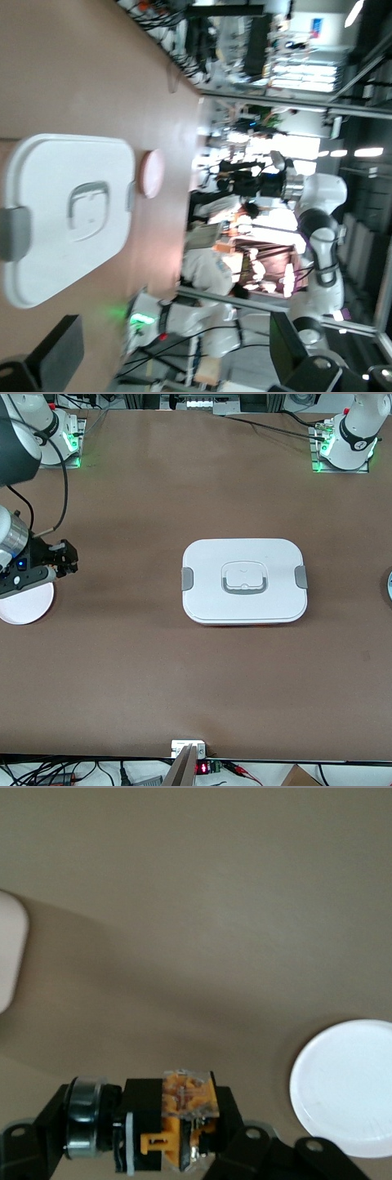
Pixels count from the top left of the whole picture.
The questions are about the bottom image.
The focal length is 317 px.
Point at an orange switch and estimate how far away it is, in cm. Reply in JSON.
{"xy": [170, 1118], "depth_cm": 12.4}
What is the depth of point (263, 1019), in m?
0.434
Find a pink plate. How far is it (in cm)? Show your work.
Position in the image: (363, 1091)
Endpoints: (358, 1020), (358, 1157)
Size in pixels = 1157 − 1020 = 137 px
Actual size ≈ 18.5 cm
Distance = focal length × actual size / size in pixels = 317 × 18.5 / 137 = 42.8 cm
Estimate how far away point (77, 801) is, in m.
0.447
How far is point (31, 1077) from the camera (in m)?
0.508
